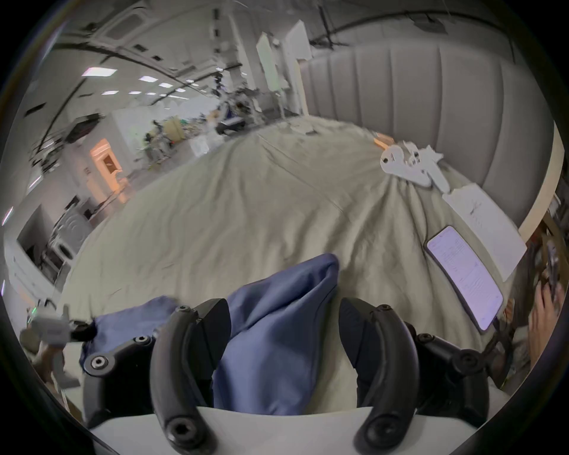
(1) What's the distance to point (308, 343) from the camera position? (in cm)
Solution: 13.8
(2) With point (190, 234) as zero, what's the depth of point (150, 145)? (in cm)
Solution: 379.6
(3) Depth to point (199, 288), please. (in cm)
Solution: 22.6
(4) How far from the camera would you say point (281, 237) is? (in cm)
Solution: 25.9
